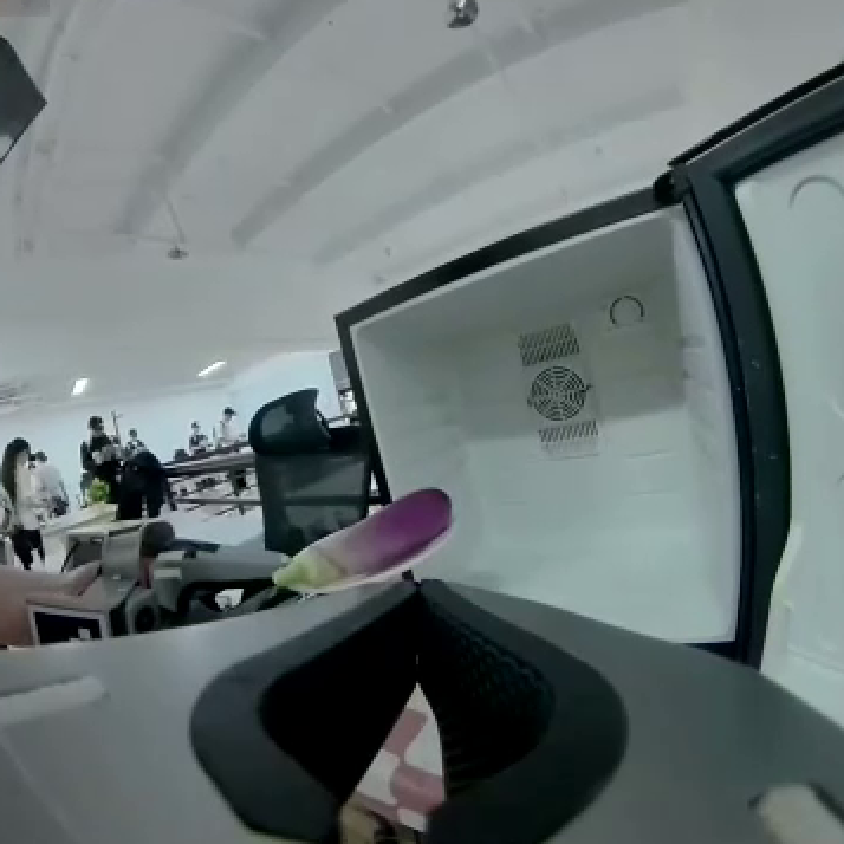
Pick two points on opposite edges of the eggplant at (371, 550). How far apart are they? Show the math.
Actual size ≈ 13.7 cm
Opposite edges: (293, 593), (453, 506)
Size in pixels = √((453 − 293)² + (593 − 506)²) = 182 px
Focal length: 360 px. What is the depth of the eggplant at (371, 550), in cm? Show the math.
Depth = focal length × actual size ÷ size in pixels = 360 × 13.7 ÷ 182 = 27.1 cm
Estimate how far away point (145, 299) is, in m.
3.580
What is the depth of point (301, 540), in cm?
101.4
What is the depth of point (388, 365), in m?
0.467
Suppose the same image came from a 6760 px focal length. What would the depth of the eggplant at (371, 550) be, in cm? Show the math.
Depth = focal length × actual size ÷ size in pixels = 6760 × 13.7 ÷ 182 = 508.9 cm
